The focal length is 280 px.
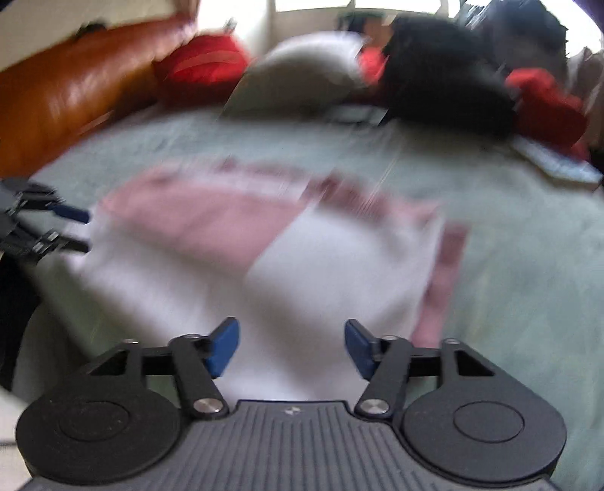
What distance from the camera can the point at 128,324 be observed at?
219 millimetres

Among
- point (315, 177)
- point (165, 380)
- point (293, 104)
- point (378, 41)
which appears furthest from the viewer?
point (378, 41)

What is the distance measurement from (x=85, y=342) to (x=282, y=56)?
896 mm

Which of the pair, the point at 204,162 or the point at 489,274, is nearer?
the point at 489,274

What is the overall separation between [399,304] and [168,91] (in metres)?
1.27

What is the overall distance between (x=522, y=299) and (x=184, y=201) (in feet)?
1.30

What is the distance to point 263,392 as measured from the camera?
0.567 ft

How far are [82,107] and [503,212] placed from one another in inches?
61.26

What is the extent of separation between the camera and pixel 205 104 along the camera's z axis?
3.016 feet

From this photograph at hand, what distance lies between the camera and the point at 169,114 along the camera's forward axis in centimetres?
89.7

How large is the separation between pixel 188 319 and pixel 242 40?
252.7 centimetres

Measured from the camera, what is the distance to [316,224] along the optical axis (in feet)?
0.89

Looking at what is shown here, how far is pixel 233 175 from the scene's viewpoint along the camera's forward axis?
0.38 meters

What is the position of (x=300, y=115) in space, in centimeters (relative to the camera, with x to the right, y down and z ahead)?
(1.4, -37.4, 65.6)

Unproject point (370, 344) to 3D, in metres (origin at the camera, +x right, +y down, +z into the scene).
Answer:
(0.028, 0.031, 0.098)

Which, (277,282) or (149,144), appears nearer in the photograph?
(277,282)

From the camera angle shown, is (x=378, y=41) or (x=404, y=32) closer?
(x=404, y=32)

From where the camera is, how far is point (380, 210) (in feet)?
0.91

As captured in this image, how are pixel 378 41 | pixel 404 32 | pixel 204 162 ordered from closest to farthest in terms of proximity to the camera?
1. pixel 204 162
2. pixel 404 32
3. pixel 378 41

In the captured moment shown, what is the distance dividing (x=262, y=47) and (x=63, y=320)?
2792 mm

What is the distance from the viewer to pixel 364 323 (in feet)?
0.64

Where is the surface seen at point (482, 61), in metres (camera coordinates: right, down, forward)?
(0.450, -0.478, 0.430)

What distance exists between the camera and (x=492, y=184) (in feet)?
1.17
